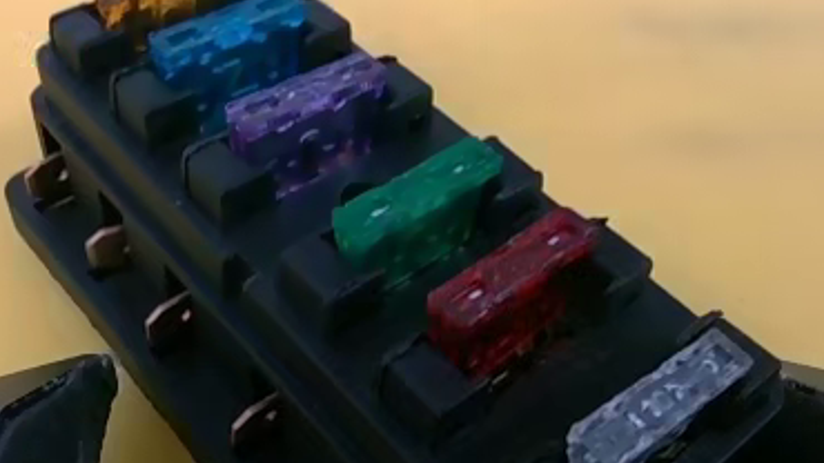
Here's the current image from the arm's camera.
- grip width for the purple fuse at column 306, row 125: 11 mm.
- straight-line distance the green fuse at column 406, row 225 to the red fuse at column 491, row 314: 14 mm.
